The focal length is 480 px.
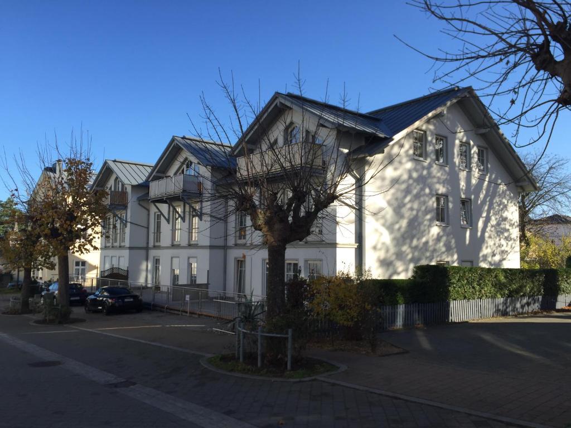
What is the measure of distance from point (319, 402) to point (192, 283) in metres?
20.2

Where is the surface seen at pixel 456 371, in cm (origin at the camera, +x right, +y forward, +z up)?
(350, 988, -323)

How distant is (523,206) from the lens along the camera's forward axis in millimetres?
34781

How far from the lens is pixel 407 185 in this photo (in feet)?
70.0

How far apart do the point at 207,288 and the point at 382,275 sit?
9635mm

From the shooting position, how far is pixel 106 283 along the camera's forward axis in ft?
102

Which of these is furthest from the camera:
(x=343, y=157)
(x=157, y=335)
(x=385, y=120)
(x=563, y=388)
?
(x=385, y=120)

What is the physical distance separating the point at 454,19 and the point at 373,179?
14.0 meters

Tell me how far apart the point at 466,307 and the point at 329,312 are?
871 centimetres

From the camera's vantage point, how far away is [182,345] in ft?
45.1

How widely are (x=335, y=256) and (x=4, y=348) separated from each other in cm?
1148

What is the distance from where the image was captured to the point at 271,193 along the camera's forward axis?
10.9m

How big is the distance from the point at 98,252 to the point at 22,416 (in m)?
39.6

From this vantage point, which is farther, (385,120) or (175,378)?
(385,120)

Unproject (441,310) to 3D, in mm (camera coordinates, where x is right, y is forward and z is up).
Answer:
(5858, 18203, -3636)

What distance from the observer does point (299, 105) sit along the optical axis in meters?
18.7

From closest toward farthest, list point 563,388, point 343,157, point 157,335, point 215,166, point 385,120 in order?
1. point 563,388
2. point 215,166
3. point 157,335
4. point 343,157
5. point 385,120

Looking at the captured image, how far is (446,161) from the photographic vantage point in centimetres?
2328

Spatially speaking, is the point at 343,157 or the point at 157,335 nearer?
the point at 157,335

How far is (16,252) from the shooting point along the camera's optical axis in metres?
21.7

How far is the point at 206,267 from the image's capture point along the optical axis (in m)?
25.8

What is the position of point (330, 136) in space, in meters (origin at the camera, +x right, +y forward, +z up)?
(1.80, 19.23, 3.07)
